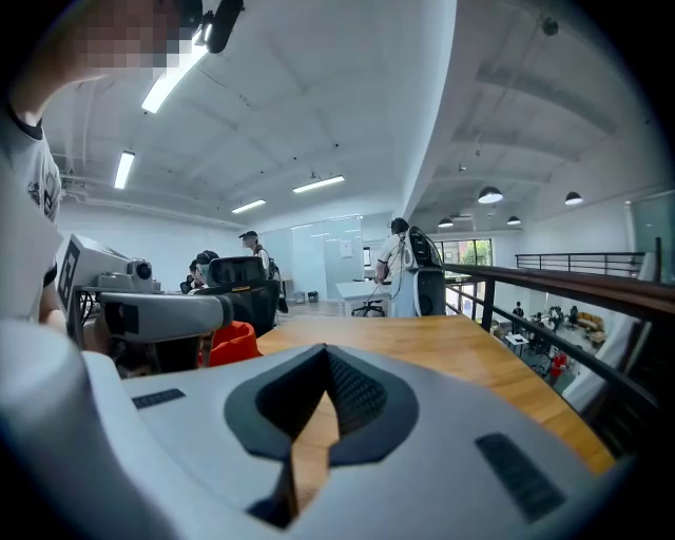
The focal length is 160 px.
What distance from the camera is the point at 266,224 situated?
5.19m

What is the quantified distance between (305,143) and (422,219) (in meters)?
4.88

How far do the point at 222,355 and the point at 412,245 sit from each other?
4.164 ft

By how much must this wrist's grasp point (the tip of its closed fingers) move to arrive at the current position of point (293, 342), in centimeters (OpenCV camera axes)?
(-14.3, 26.2, 53.4)

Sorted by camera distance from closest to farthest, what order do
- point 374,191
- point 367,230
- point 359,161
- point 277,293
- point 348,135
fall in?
point 277,293, point 348,135, point 359,161, point 374,191, point 367,230

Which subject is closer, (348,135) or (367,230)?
(348,135)

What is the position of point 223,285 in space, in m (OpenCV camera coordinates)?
(-0.557, 0.087, 0.753)

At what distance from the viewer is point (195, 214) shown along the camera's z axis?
12.117 ft

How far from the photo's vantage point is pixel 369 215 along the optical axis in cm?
439.5

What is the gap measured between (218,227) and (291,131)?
384.7cm

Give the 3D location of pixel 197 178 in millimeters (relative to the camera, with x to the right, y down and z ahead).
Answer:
(-3536, -2436, 3246)

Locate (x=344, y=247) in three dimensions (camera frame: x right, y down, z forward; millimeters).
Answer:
(430, -595, 4384)

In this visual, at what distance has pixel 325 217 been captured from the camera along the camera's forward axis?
448.3cm

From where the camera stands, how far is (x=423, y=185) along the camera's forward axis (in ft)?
6.45

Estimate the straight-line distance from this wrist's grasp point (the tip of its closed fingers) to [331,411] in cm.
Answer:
31.5

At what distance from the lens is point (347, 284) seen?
7.511 feet

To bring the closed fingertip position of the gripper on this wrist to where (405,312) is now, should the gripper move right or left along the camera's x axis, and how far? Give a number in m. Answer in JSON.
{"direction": "right", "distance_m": 0.607}

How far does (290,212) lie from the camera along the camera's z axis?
4.84m

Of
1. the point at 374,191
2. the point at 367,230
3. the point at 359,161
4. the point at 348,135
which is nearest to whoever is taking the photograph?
the point at 348,135

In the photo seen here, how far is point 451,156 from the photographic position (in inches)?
101.42

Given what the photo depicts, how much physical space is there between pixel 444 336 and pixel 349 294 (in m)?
1.09

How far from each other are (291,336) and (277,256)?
4693 millimetres

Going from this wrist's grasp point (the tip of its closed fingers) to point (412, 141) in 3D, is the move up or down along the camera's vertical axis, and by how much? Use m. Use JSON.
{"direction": "up", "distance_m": 1.663}

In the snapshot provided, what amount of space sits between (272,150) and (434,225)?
19.168ft

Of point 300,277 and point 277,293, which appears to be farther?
point 300,277

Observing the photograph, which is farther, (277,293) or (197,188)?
(197,188)

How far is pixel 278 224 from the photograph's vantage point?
5.02m
